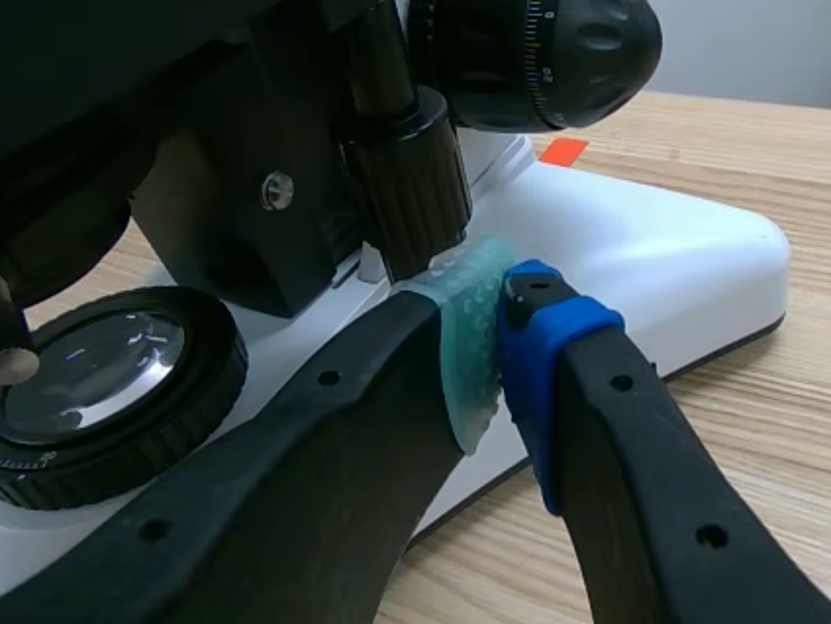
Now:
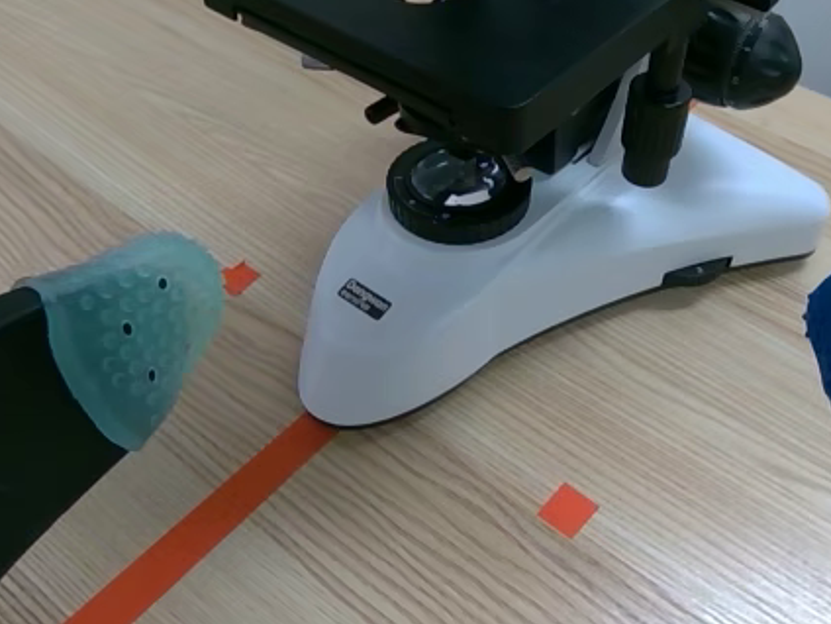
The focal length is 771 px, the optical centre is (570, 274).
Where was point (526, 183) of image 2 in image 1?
[231, 347]
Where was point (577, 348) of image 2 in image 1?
[428, 593]
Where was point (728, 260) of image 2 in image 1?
[650, 369]
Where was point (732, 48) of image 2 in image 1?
[523, 21]
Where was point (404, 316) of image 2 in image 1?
out of view
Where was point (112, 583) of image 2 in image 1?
out of view
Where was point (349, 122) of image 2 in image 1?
hidden
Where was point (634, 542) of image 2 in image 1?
out of view
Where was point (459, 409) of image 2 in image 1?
out of view
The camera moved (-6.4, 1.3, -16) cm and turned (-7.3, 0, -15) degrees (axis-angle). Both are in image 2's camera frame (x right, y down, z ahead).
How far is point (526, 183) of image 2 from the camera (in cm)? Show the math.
Match in image 1: (231, 347)
Lens distortion: small
Corrected for the turn = (231, 347) rotated by (7.3, 0, 15) degrees = (235, 159)
Disparity in x = 235 - 526 = -291 px
Pixels from centre = 235 - 570 = -335 px
Depth = (focal length × move right - pixels from centre × move ahead) / disparity = (771 × (-6.4) - (-335) × (-16)) / (-291) = (-4934.4 - 5360) / (-291) = -10294.4 / (-291) = 35.4 cm
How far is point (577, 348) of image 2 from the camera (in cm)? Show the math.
Match in image 1: (428, 593)
Lens distortion: small
Corrected for the turn = (428, 593) rotated by (7.3, 0, 15) degrees = (371, 439)
Disparity in x = 371 - 577 = -206 px
Pixels from centre = 371 - 570 = -199 px
Depth = (focal length × move right - pixels from centre × move ahead) / disparity = (771 × (-6.4) - (-199) × (-16)) / (-206) = (-4934.4 - 3184) / (-206) = -8118.4 / (-206) = 39.4 cm
